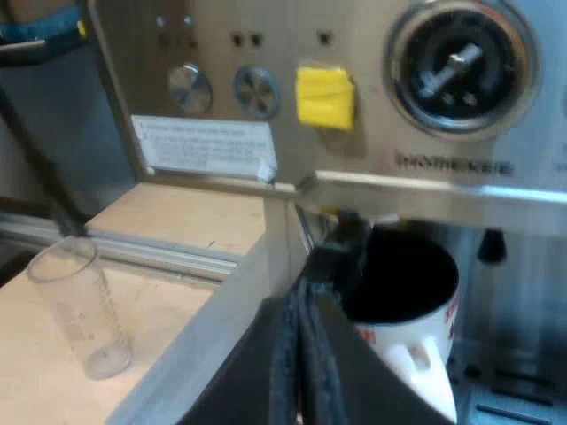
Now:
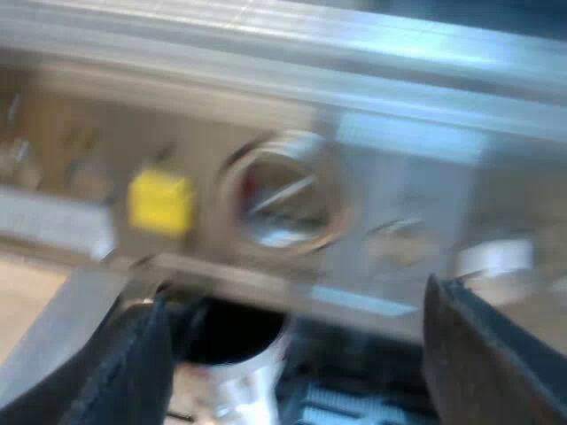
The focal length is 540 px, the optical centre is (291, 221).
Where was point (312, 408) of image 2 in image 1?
[488, 414]
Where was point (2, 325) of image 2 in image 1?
[154, 330]
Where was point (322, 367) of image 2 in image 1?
[497, 370]
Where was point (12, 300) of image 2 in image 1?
[165, 308]
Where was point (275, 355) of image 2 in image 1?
[446, 326]
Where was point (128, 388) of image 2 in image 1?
on the gripper
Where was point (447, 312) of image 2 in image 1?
on the gripper
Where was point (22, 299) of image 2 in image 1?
[174, 307]
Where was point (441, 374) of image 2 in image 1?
on the gripper
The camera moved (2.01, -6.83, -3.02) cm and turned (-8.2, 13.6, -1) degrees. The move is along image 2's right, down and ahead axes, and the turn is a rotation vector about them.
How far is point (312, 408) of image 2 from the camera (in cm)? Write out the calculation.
In image 1: (488, 414)
Lens distortion: small
Corrected for the turn = (488, 414) rotated by (8.2, -13.6, 1) degrees = (345, 325)
Parallax in y = 325 − 408 = -83 px
Pixels from centre = 325 − 221 = 104 px
Depth = (focal length × move down − pixels from centre × move ahead) ÷ parallax = (540 × (-6.83) − 104 × (-3.02)) ÷ (-83) = (-3688.2 − (-314.08)) ÷ (-83) = -3374.12 ÷ (-83) = 40.7 cm
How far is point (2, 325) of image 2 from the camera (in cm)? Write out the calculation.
In image 1: (154, 330)
Lens distortion: small
Corrected for the turn = (154, 330) rotated by (8.2, -13.6, 1) degrees = (9, 254)
Parallax in y = 254 − 325 = -71 px
Pixels from centre = 254 − 221 = 33 px
Depth = (focal length × move down − pixels from centre × move ahead) ÷ parallax = (540 × (-6.83) − 33 × (-3.02)) ÷ (-71) = (-3688.2 − (-99.66)) ÷ (-71) = -3588.54 ÷ (-71) = 50.5 cm
